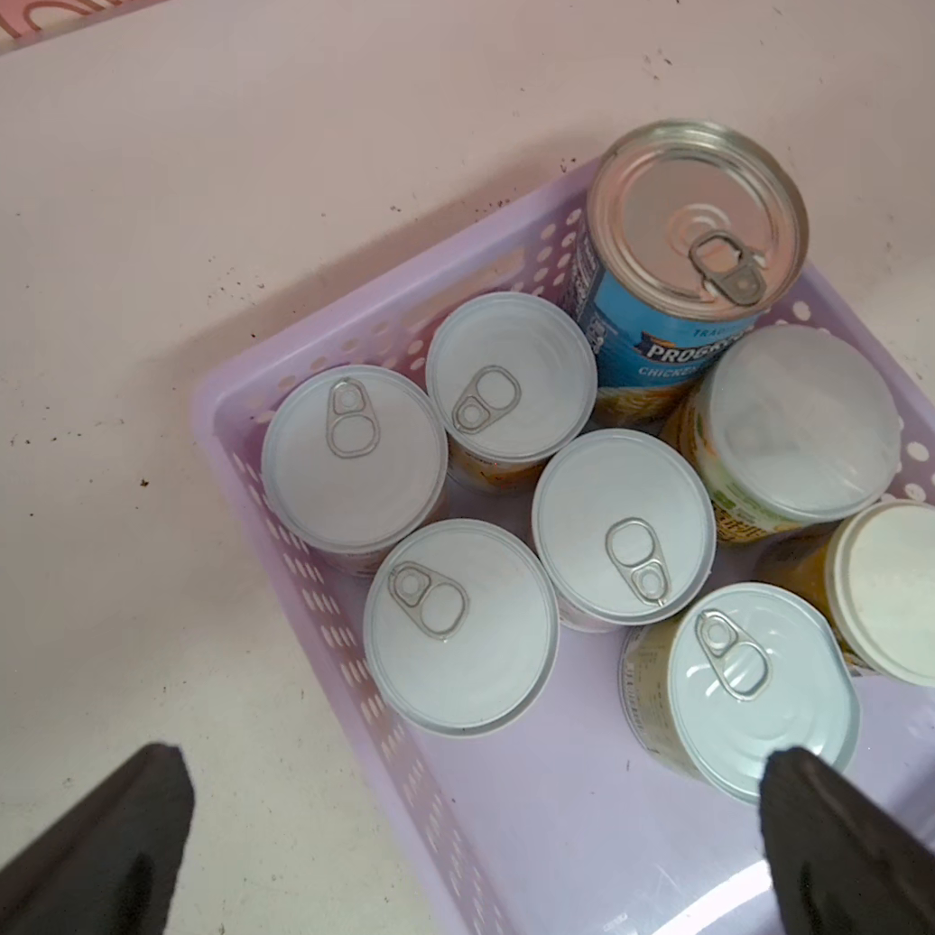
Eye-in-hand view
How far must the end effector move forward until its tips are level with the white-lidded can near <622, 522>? 5.7 in
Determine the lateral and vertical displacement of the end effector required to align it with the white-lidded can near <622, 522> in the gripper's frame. right by 2.5 in and down by 2.1 in
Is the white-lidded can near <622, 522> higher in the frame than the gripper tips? yes
